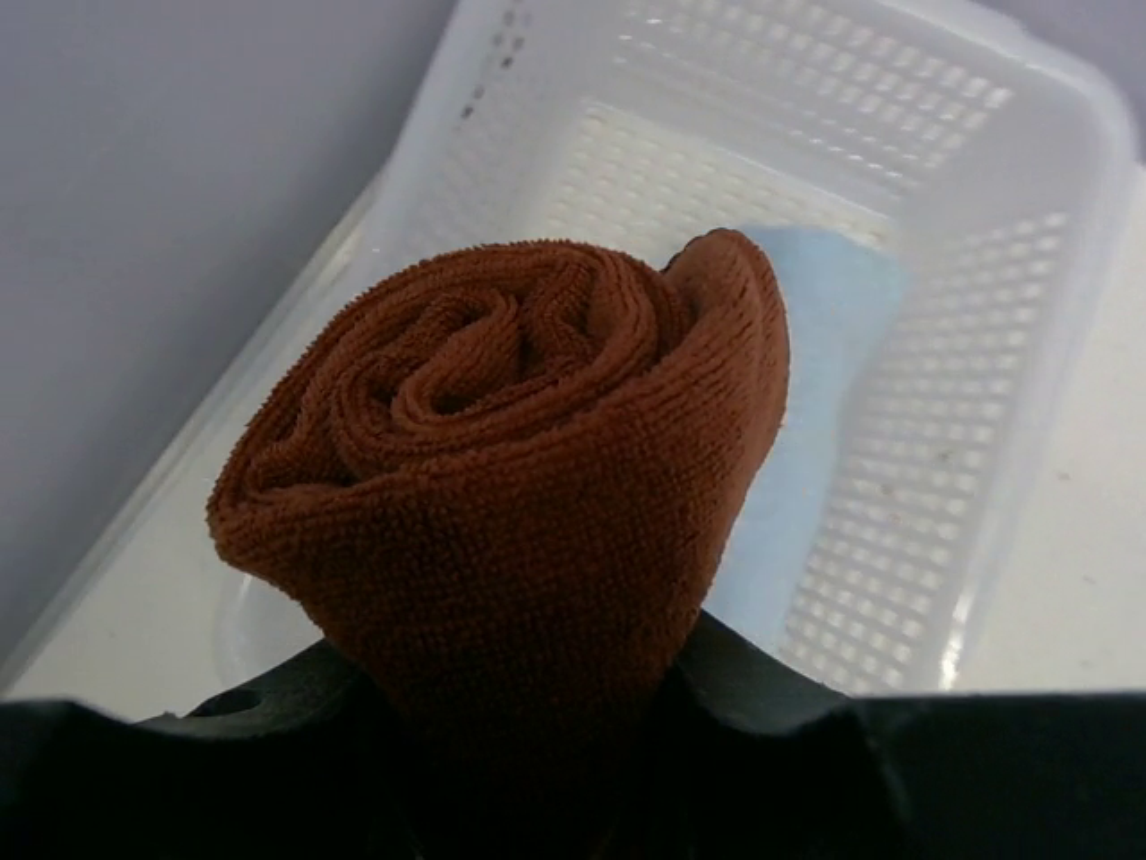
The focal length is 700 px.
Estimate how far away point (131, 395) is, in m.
0.321
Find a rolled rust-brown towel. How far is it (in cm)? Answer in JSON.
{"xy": [518, 468], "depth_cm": 6.9}
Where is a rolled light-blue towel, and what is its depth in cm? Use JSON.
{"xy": [810, 421], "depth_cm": 29.7}
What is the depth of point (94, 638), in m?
0.347
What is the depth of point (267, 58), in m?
0.264
